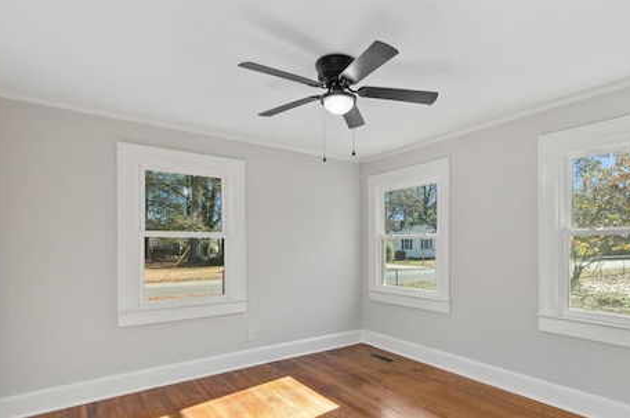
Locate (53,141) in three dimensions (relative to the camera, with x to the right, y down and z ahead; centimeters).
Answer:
(-210, -53, 346)

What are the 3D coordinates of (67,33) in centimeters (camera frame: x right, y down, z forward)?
(-134, -95, 238)

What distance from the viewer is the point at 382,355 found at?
435 cm

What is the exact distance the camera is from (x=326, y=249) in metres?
4.82

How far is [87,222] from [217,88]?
165cm

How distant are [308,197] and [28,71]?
2.72m

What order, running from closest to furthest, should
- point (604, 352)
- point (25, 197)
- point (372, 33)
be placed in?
point (372, 33), point (604, 352), point (25, 197)

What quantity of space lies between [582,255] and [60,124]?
438 cm

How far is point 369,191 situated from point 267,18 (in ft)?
10.4

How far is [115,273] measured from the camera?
11.8 feet

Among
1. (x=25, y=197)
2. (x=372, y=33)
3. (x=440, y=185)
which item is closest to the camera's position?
(x=372, y=33)

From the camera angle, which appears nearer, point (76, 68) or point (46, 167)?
point (76, 68)

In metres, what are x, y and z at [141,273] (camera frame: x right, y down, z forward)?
(-1.56, 0.61, 3.70)

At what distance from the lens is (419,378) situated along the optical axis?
3.55 m

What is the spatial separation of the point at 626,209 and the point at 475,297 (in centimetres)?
148

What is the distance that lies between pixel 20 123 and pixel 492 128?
3961 millimetres

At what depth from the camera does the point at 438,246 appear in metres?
3.98

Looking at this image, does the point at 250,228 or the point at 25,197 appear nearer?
the point at 25,197

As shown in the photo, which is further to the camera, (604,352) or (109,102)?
(109,102)

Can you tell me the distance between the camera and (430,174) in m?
4.14

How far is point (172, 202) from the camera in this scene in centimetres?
396

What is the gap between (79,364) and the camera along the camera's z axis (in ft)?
11.1

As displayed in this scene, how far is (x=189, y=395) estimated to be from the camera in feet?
11.2
